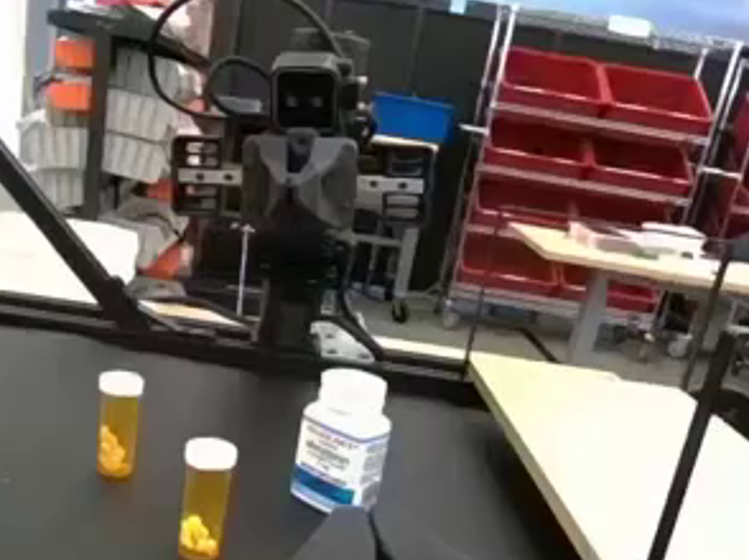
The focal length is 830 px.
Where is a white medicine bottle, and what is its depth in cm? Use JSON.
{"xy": [335, 472], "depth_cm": 49.8}
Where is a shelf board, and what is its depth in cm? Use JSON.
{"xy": [599, 126], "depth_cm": 409.7}
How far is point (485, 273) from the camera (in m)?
4.342
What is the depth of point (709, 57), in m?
4.246
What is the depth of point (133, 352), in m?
0.740
